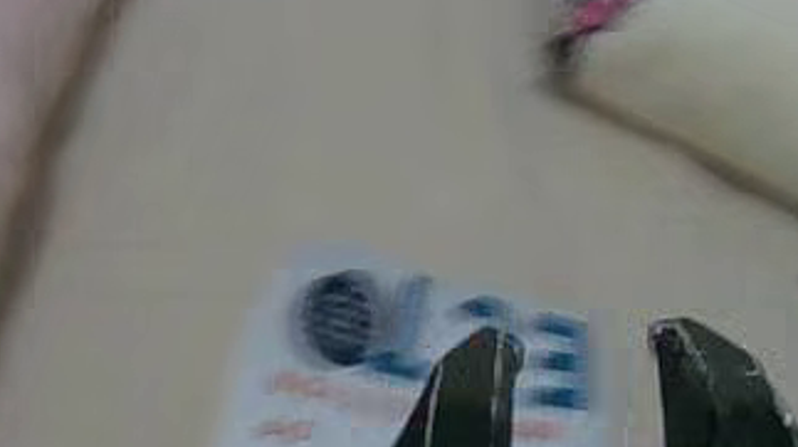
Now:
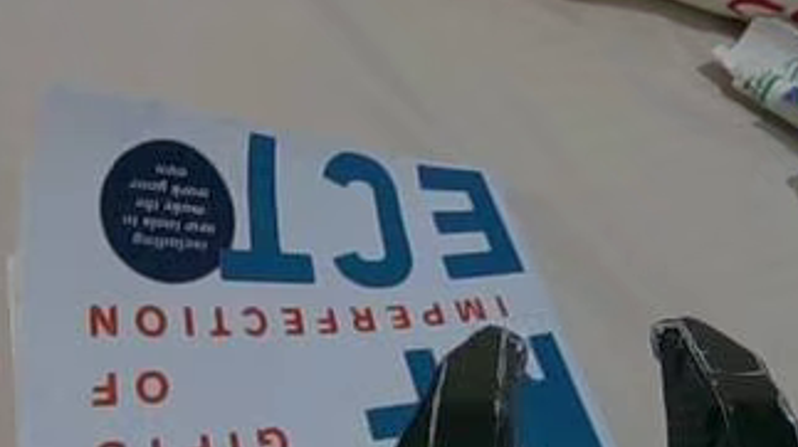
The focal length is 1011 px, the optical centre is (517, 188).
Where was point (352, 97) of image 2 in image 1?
[520, 237]
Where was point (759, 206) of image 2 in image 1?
out of view
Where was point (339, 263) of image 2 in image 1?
hidden
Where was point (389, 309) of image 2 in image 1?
hidden
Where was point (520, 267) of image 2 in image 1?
[588, 407]
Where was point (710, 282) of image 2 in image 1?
out of view
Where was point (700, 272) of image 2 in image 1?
out of view
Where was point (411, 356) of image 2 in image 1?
out of view
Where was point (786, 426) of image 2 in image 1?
on the gripper
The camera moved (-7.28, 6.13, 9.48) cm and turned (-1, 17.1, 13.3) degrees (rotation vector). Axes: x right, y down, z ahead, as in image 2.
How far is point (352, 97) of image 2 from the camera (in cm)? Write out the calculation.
Match in image 1: (520, 237)
Lens distortion: small
Corrected for the turn = (520, 237) rotated by (1, -17.1, -13.3) degrees = (222, 255)
Disparity in y = 255 - 97 = 158 px
Pixels from centre = 255 - 188 = 67 px
Depth = (focal length * move down - pixels from centre * move ahead) / disparity = (1011 * 6.13 - 67 * 9.48) / 158 = (6197.43 - 635.16) / 158 = 5562.27 / 158 = 35.2 cm
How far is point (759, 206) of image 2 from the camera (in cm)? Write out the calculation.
Match in image 1: out of view, so can't triangulate
Estimated depth ~ 34.9 cm
